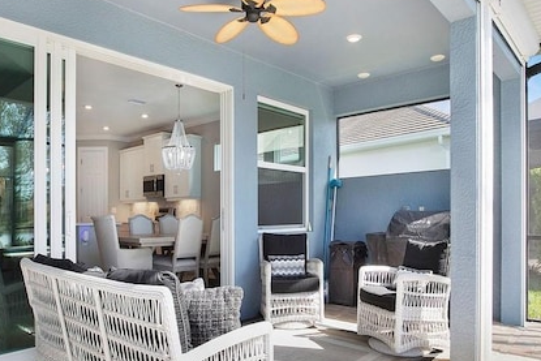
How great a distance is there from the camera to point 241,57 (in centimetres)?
454

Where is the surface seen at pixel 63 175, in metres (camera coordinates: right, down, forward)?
(-1.57, -0.03, 3.01)

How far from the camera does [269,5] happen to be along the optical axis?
2932 mm

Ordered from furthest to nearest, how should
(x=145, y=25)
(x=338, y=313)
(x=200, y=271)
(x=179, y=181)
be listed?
(x=179, y=181), (x=200, y=271), (x=338, y=313), (x=145, y=25)

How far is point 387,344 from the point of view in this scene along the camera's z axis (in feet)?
11.0

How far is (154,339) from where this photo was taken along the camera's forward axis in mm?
1539

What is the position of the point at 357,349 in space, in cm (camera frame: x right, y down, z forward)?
(74, 144, 336)

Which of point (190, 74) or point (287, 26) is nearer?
point (287, 26)

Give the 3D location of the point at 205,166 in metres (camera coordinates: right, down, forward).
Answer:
(-1.15, -0.23, 7.10)

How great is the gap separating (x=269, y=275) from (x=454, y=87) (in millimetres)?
2312

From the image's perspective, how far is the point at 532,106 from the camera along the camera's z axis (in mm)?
4593

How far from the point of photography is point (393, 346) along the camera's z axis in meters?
3.25

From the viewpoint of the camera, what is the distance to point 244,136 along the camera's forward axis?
448cm

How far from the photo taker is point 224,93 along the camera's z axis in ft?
14.7

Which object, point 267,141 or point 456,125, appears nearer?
point 456,125

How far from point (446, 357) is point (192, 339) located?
7.59 ft

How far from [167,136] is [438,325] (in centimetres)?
558

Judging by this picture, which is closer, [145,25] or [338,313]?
[145,25]

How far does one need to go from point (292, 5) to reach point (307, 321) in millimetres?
2906

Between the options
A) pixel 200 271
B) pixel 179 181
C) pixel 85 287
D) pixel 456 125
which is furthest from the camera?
pixel 179 181

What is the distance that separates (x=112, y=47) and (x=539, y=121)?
4.33 m

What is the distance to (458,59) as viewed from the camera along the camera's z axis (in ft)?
10.2

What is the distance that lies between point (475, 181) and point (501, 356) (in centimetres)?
150
